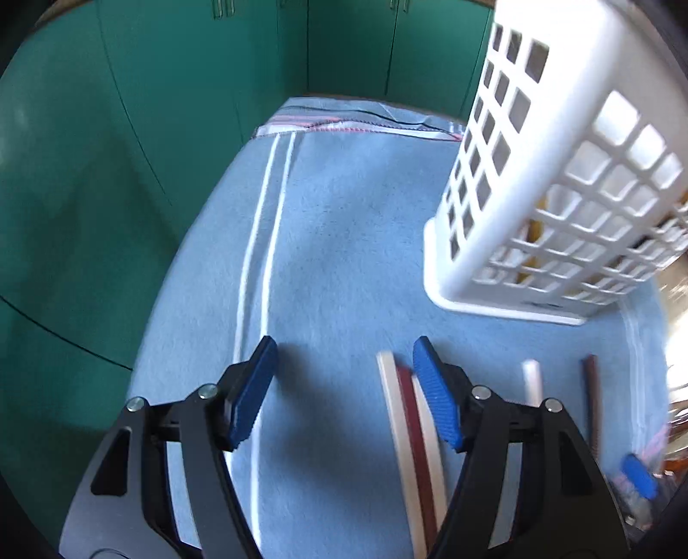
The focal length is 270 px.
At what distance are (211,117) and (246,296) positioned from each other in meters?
0.66

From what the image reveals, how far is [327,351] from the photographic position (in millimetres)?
124

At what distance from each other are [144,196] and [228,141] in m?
0.36

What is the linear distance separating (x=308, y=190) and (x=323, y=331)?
0.10m

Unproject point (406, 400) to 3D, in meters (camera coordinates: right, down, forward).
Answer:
(0.030, 0.060, 0.112)

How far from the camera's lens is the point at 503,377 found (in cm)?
12.0

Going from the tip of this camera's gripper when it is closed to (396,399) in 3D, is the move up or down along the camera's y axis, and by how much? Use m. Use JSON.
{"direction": "down", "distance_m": 0.024}

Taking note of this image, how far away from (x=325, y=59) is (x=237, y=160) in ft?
4.26

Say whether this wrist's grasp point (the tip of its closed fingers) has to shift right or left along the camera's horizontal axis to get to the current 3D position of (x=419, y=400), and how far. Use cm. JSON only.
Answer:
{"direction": "right", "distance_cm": 3.6}

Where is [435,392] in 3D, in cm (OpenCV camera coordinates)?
(3.4, 4.4, 8.6)

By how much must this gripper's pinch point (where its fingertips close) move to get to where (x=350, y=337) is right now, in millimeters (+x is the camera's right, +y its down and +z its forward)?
(3, -3, -2)

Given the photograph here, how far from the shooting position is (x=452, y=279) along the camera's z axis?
4.85 inches

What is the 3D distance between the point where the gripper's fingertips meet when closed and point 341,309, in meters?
0.02

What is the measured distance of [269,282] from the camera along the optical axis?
0.14 m

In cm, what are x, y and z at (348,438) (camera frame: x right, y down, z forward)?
(0.2, 7.5, 10.4)

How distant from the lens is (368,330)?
131 mm

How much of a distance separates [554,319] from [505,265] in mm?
84

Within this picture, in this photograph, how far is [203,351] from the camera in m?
0.12

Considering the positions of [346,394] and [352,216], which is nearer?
[346,394]

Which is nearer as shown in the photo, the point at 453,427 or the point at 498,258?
the point at 453,427

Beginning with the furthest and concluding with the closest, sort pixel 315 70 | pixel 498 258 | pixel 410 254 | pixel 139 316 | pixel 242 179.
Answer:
pixel 315 70 → pixel 139 316 → pixel 242 179 → pixel 410 254 → pixel 498 258

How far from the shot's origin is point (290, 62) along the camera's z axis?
864mm

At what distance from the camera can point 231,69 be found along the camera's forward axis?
1.738 feet

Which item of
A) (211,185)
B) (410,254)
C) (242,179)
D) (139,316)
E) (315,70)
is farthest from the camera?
(315,70)

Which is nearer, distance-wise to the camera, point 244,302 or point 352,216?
point 244,302

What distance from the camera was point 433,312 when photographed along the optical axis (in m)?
0.14

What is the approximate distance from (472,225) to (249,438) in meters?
0.14
